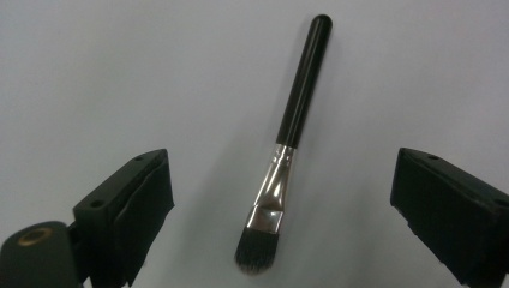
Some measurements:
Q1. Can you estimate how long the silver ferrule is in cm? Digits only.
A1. 4.5

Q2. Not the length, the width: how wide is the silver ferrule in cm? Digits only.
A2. 1.3

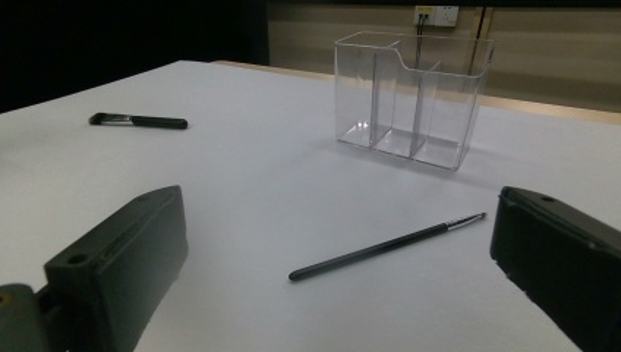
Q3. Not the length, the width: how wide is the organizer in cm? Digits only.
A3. 12.7

